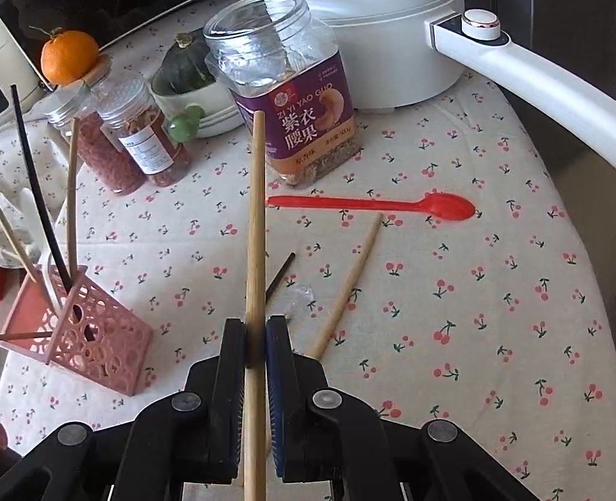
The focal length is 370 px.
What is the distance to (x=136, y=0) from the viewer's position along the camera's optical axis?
16.44 inches

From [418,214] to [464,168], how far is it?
0.230 feet

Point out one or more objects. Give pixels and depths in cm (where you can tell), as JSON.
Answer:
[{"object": "red plastic spoon", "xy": [370, 205], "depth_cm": 32.0}, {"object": "orange", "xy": [69, 55], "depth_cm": 34.3}, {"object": "table", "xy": [465, 292], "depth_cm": 25.8}, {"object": "pink perforated holder", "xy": [99, 340], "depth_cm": 23.7}, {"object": "black chopstick", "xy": [38, 196]}, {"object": "light wooden chopstick", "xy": [255, 262]}]

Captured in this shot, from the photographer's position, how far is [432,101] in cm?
37.1

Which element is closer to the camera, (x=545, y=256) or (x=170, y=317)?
(x=545, y=256)

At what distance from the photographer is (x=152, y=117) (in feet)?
1.115

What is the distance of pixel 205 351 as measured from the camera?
0.922 feet

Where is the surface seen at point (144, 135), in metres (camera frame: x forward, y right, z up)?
(0.339, -0.165, 0.118)

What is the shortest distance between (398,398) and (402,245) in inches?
4.78

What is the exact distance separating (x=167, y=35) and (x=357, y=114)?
0.366 m

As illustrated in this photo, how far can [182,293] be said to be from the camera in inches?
12.51

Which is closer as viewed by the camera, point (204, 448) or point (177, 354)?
point (204, 448)

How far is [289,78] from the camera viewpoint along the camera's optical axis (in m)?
0.260

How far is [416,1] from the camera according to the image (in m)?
0.260

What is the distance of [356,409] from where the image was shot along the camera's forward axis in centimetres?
8.0

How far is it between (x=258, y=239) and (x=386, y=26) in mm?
253

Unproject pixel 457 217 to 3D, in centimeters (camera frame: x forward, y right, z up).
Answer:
(29.2, 12.6, 2.6)

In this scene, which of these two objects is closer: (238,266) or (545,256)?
(545,256)
